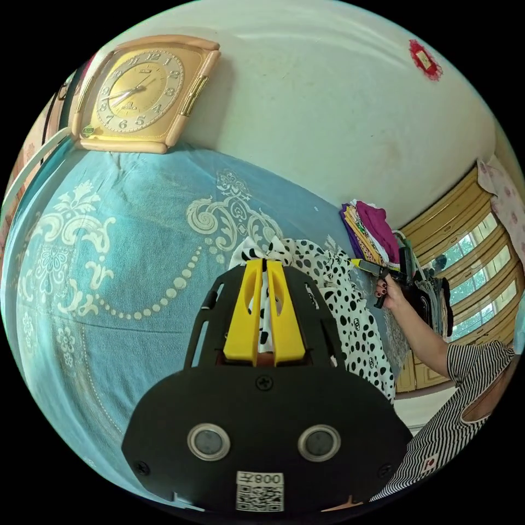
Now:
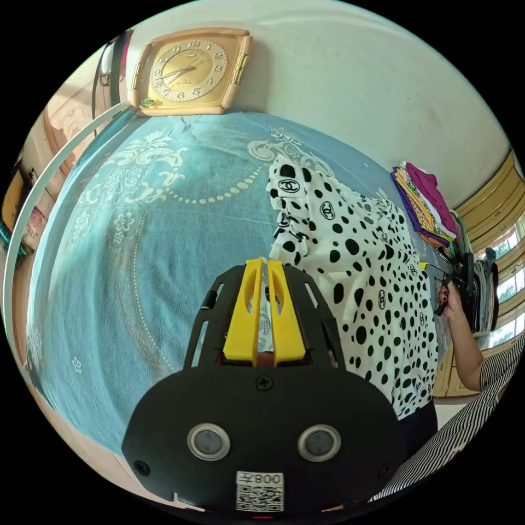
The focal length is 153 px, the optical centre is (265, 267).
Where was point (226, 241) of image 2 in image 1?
[173, 366]
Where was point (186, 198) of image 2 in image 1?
[119, 311]
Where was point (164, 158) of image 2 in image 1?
[90, 236]
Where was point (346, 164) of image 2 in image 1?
[296, 216]
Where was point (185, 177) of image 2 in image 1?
[114, 275]
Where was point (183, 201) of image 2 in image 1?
[117, 316]
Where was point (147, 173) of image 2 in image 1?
[73, 263]
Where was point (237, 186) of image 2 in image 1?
[173, 286]
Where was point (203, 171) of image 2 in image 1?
[133, 262]
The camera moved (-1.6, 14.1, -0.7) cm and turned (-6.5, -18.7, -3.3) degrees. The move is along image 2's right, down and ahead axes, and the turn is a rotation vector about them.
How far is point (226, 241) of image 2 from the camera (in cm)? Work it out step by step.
Match in image 1: (173, 366)
Lens distortion: too large to triangulate
Estimated depth ≈ 20.9 cm
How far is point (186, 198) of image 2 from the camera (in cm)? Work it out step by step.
Match in image 1: (119, 311)
Lens distortion: too large to triangulate
Estimated depth ≈ 21.7 cm
